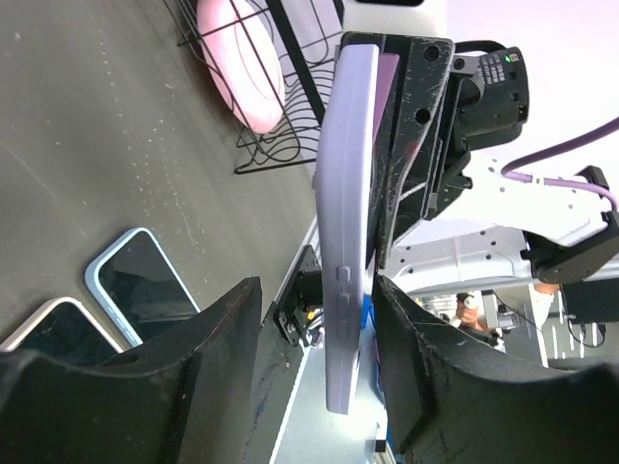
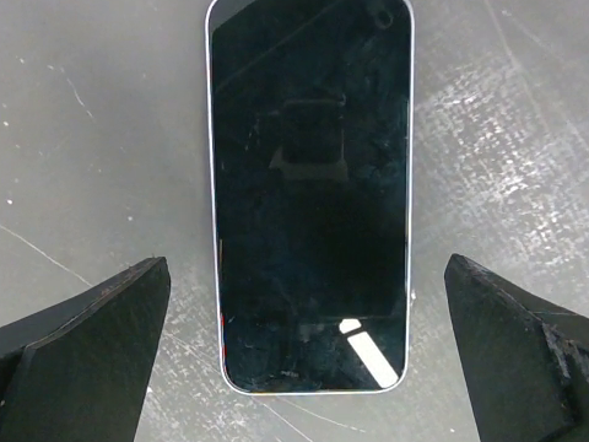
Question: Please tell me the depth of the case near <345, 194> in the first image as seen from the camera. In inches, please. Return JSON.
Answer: {"result_in": 3.7}

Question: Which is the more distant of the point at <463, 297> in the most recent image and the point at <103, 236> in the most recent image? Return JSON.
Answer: {"result": "point at <103, 236> in the most recent image"}

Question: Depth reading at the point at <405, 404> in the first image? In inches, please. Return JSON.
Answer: {"result_in": 3.5}

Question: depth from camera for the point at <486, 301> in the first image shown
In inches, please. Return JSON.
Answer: {"result_in": 42.9}

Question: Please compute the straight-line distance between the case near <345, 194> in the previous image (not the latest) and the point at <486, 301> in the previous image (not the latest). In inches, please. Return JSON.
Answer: {"result_in": 44.5}

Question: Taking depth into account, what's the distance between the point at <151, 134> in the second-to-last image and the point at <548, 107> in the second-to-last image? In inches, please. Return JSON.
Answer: {"result_in": 29.4}

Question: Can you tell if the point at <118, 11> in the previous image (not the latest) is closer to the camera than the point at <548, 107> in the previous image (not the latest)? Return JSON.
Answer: {"result": true}

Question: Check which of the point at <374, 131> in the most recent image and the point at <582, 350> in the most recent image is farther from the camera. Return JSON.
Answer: {"result": "point at <374, 131> in the most recent image"}

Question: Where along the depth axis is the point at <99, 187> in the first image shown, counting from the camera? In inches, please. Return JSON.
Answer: {"result_in": 12.8}

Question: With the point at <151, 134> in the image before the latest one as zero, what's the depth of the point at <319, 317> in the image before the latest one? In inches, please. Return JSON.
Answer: {"result_in": 10.5}

